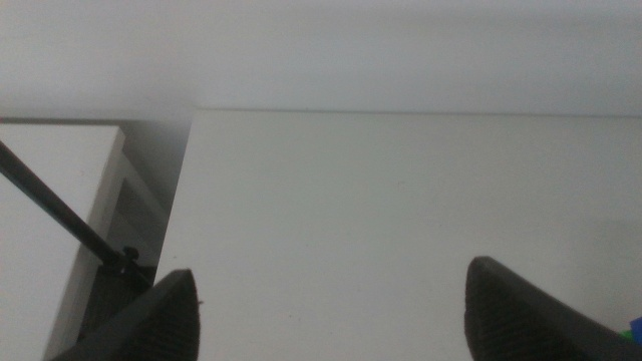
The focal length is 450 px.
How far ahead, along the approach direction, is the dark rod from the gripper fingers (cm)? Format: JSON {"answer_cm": 27.9}
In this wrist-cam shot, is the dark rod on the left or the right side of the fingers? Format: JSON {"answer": "left"}
